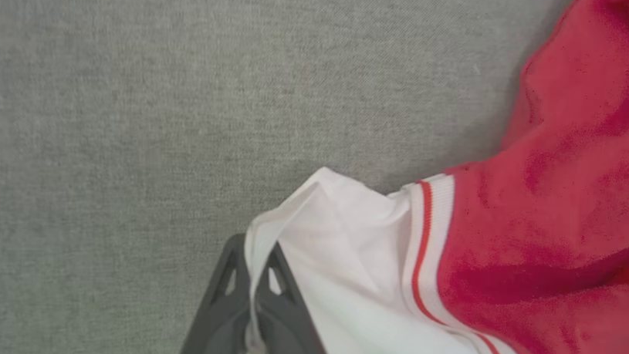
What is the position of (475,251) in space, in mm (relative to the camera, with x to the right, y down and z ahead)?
(68, 32, 172)

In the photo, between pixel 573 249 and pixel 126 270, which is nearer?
pixel 126 270

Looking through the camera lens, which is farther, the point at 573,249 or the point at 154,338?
the point at 573,249

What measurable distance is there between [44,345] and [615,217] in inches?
10.04

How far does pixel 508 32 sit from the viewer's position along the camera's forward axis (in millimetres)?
210

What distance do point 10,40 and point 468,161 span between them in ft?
0.68

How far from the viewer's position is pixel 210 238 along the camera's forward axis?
15.3cm

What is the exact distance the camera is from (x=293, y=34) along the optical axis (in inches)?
6.77

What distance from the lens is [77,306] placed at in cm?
13.5

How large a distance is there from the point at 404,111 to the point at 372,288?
8.4cm

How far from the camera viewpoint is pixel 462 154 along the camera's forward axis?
0.19 meters

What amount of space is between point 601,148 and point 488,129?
0.05 meters

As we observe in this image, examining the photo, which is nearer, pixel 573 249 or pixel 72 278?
pixel 72 278

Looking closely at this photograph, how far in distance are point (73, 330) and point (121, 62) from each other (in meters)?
0.11

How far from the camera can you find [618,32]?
0.728 ft

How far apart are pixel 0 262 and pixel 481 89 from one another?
0.742 ft

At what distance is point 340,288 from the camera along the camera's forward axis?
0.451ft

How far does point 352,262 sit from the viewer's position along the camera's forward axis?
0.15 metres

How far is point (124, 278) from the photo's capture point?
141 millimetres

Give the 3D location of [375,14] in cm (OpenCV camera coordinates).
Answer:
(2.8, -7.7, 18.6)

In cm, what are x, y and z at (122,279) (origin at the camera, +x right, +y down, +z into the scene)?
(-7.6, 4.1, 14.1)
